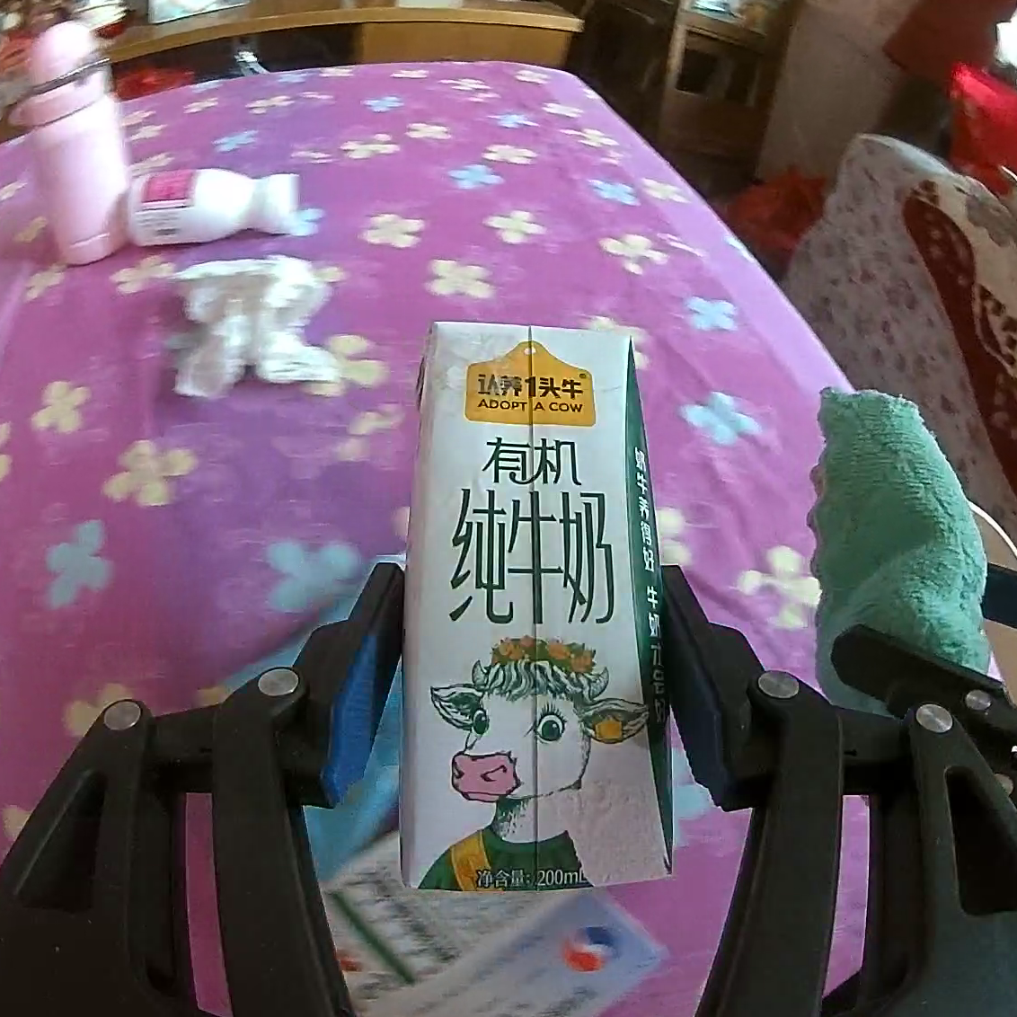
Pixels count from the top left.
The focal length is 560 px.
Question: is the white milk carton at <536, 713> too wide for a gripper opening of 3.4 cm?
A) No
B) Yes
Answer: B

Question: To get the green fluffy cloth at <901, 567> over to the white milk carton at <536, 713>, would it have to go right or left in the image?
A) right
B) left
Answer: B

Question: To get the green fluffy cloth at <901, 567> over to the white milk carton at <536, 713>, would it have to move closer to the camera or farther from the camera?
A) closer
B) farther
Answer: A

